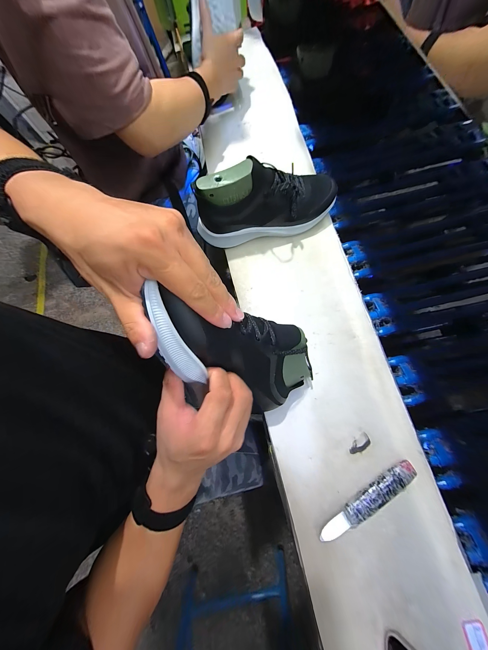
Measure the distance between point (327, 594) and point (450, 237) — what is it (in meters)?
0.710

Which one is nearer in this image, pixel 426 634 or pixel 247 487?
pixel 426 634

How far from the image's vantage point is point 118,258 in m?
0.146

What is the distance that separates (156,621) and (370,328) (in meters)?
1.492

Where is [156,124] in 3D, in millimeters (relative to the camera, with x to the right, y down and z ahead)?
(-154, -355, 376)

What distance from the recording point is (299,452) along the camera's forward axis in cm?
34.2

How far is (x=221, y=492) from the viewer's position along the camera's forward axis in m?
0.454

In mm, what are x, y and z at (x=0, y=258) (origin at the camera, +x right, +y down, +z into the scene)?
(-1589, -436, 1387)

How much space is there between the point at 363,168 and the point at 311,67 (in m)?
0.289

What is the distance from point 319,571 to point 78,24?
2.651ft

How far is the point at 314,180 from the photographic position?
16.17 inches

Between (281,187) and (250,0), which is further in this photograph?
(250,0)

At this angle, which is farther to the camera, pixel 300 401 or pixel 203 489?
pixel 203 489

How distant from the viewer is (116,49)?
12.31 inches

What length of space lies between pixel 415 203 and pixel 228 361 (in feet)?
1.996

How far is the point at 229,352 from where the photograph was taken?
242mm

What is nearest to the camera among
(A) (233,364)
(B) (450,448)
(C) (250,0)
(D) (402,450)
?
(A) (233,364)

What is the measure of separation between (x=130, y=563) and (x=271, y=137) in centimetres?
83.0

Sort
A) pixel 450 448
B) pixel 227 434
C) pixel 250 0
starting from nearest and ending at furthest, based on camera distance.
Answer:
pixel 227 434, pixel 450 448, pixel 250 0

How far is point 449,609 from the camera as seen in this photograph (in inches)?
11.06

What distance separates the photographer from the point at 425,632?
0.271 metres

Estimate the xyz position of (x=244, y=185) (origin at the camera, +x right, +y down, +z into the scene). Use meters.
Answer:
(0.002, -0.232, 0.352)

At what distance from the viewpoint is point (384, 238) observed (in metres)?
0.499
